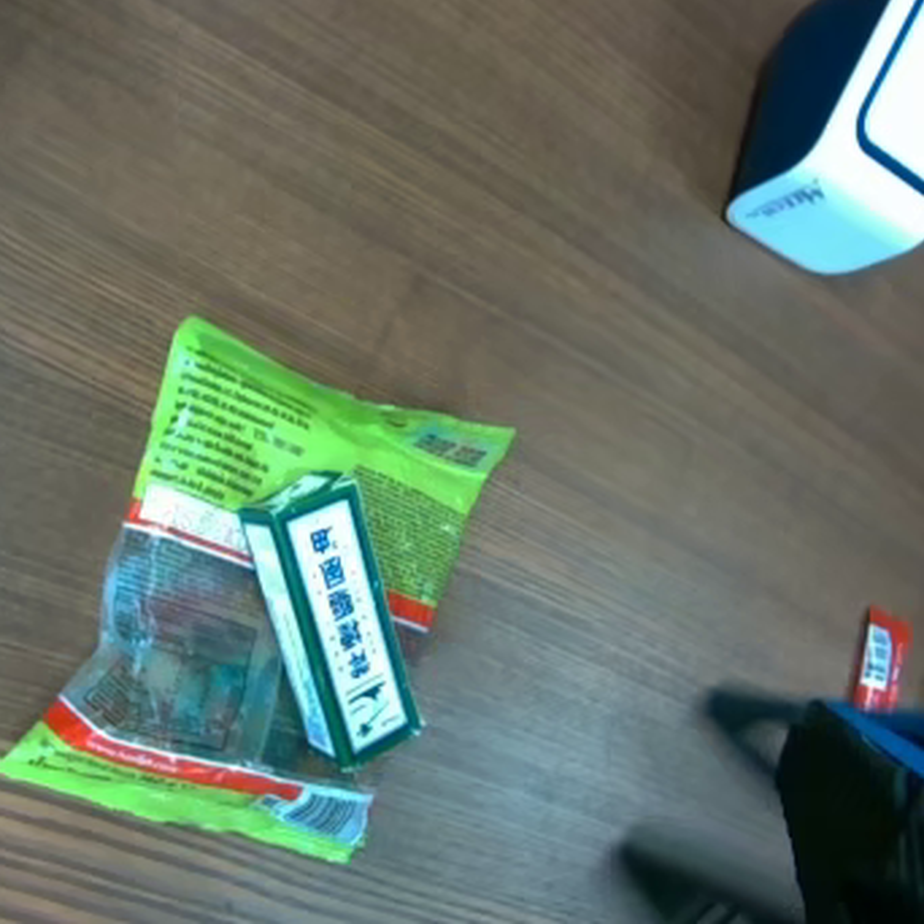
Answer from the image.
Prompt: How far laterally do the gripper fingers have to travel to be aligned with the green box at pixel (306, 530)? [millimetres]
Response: Left by 15 mm.

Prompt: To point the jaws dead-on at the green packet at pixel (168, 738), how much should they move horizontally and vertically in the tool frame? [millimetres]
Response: Left by 59 mm and down by 138 mm.

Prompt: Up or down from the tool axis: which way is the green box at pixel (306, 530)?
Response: Down.

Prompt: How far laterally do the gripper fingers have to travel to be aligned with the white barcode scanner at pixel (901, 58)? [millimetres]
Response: Right by 234 mm.

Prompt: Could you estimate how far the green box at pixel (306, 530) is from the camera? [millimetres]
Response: ~284 mm.

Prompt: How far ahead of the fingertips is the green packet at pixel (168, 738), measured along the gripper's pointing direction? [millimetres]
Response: ~140 mm.

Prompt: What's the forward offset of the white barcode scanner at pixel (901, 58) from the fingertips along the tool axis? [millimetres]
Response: ~336 mm.

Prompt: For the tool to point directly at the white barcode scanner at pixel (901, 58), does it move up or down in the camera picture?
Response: Up.

